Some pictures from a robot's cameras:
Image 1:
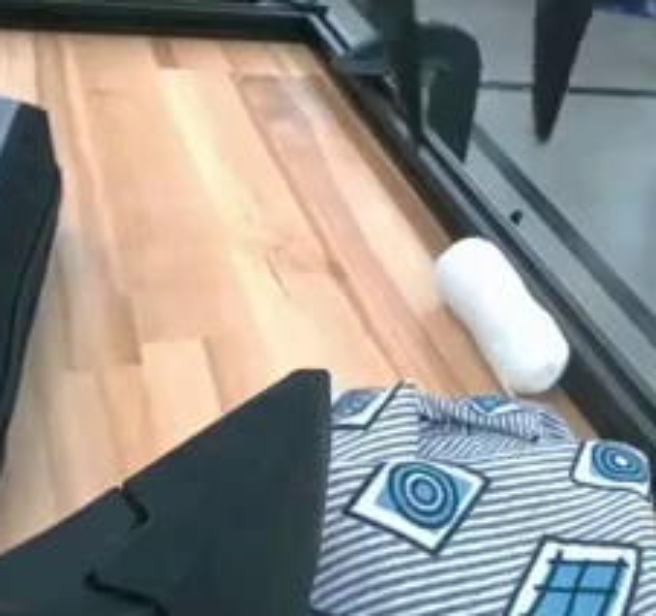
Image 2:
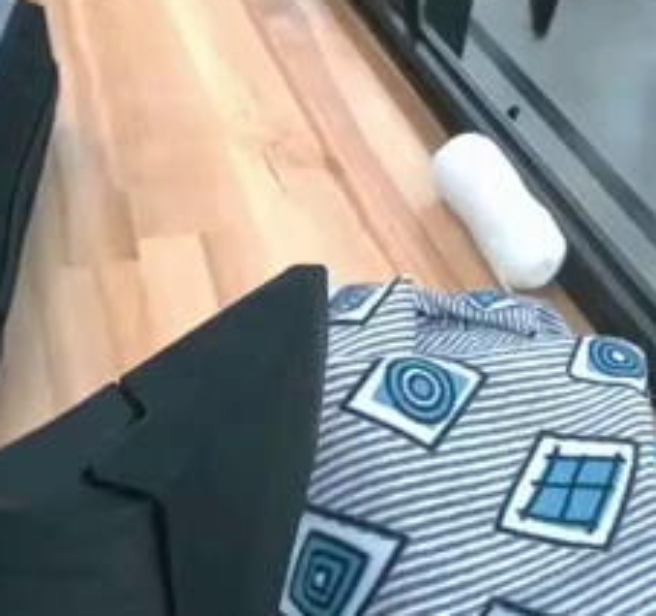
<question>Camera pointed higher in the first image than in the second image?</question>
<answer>yes</answer>
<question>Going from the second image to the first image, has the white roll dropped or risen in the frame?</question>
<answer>dropped</answer>
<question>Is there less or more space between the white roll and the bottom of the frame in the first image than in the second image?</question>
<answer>less</answer>
